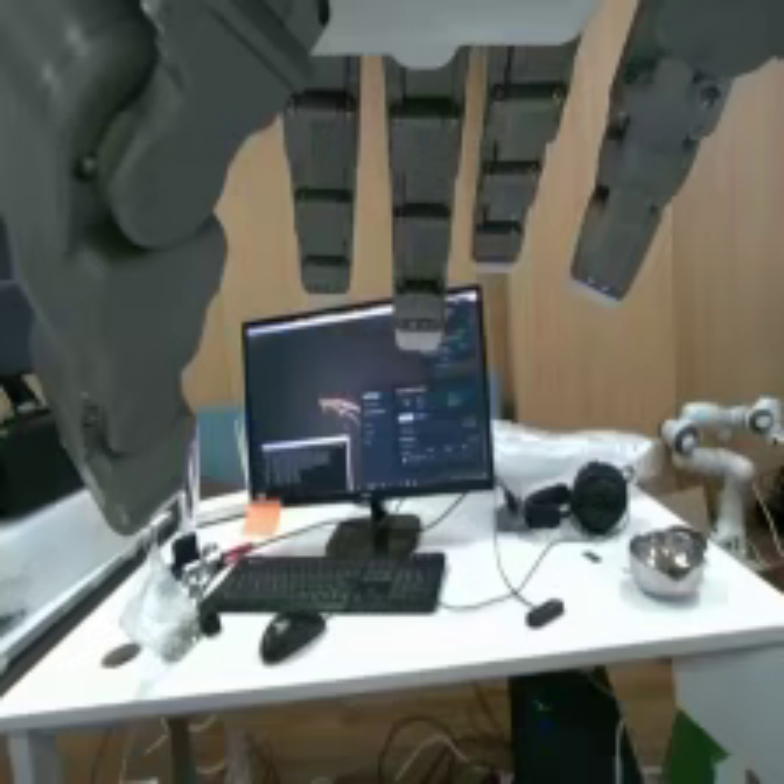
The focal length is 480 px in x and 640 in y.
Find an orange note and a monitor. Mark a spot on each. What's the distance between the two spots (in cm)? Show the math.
Orange note: at (264, 519), depth ≈ 107.0 cm
Monitor: at (337, 411), depth ≈ 107.1 cm
Offset in the image plane ≈ 24.6 cm
Depth offset = 107.1 - 107.0 = 0.1 cm
Total distance = √(offset in the image plane² + depth offset²) = √(24.6² + 0.1²) = 24.6 cm
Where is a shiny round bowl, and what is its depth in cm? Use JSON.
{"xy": [666, 565], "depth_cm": 75.7}
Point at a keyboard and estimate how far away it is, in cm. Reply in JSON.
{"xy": [376, 586], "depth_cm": 87.7}
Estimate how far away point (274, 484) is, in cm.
108.9
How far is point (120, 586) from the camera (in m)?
1.12
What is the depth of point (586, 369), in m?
2.60
